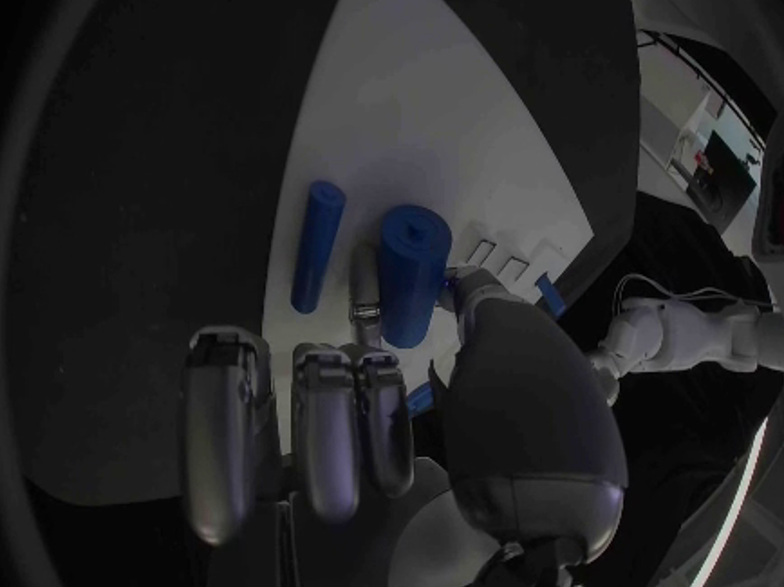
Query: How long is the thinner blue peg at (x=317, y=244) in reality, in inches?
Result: Around 2 inches
